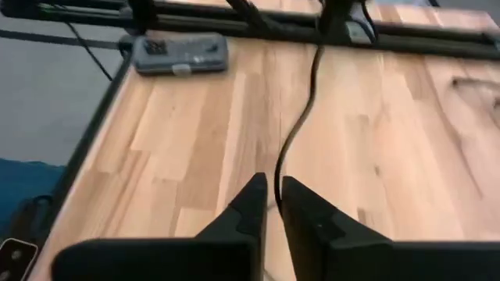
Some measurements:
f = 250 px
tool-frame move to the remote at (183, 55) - left 4.9 in, up 1.7 in and forward 13.5 in
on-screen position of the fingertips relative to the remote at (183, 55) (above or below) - below
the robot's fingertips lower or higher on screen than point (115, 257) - higher
